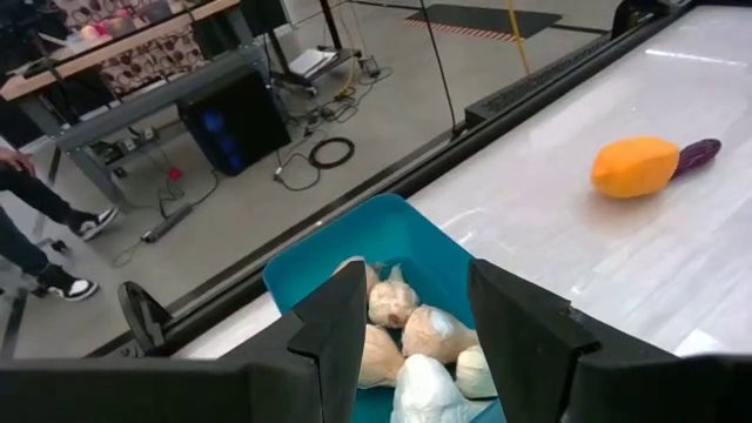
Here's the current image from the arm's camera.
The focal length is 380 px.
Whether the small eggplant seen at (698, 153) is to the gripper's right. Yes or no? Yes
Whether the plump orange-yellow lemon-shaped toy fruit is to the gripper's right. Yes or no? Yes
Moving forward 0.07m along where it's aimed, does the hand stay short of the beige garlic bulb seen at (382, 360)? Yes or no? Yes
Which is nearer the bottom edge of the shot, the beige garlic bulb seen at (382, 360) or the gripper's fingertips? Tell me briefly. The beige garlic bulb seen at (382, 360) is nearer the bottom of the shot than the gripper's fingertips.
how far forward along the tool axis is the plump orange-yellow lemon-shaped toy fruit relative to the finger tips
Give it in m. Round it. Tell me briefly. The plump orange-yellow lemon-shaped toy fruit: 0.21m.
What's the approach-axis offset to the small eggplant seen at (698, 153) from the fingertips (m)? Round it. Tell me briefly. The small eggplant seen at (698, 153) is 0.24m ahead.
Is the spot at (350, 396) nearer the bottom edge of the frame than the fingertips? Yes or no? Yes.
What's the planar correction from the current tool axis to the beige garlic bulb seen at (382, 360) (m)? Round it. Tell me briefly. It needs 0.01m left and 0.13m down.
